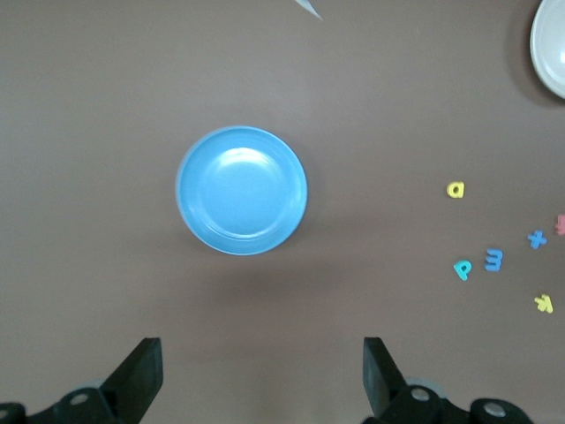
The width of the blue plate is 8 in.
